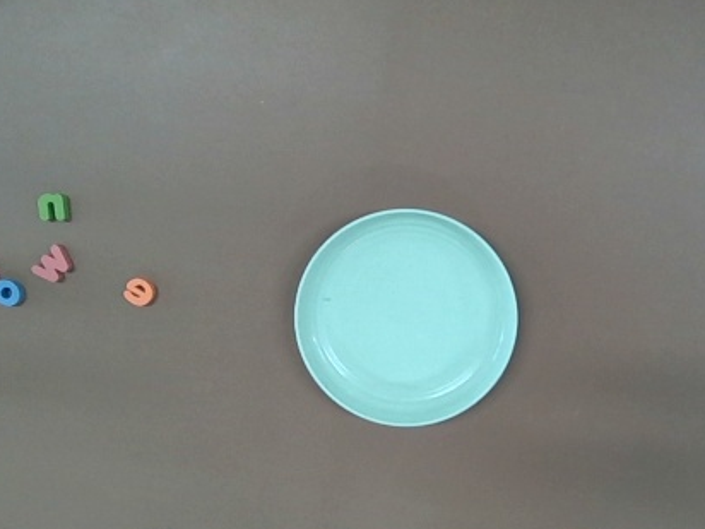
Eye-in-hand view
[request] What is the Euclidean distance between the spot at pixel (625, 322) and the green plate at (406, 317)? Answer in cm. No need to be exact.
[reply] 20
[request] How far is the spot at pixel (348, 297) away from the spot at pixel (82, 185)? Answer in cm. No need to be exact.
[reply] 26
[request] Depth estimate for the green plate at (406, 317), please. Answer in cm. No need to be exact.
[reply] 61
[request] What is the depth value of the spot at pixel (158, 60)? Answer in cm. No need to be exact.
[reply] 61
